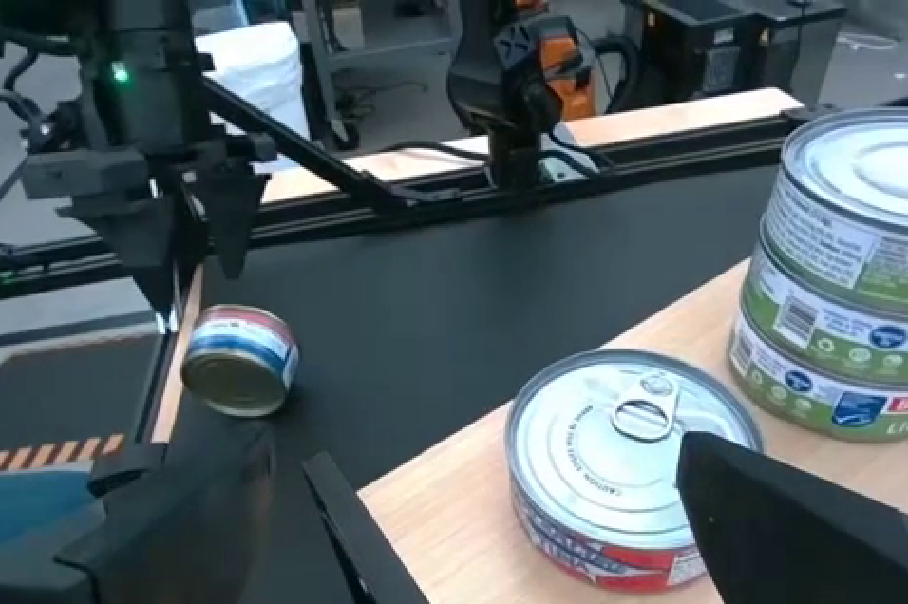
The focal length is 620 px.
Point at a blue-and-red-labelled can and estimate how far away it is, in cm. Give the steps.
Position in the image: (242, 354)
Edge pixels: (189, 347), (294, 375)
Span in pixels = sqrt((294 - 189)^2 + (375 - 347)^2) = 109 px
True span ≈ 7.7 cm
Depth = focal length * true span / span in pixels = 620 * 7.7 / 109 = 43.8 cm
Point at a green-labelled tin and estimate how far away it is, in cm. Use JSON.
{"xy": [853, 411], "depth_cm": 22.4}
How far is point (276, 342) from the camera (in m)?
0.453
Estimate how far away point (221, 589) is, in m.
0.084
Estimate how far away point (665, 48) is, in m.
2.142
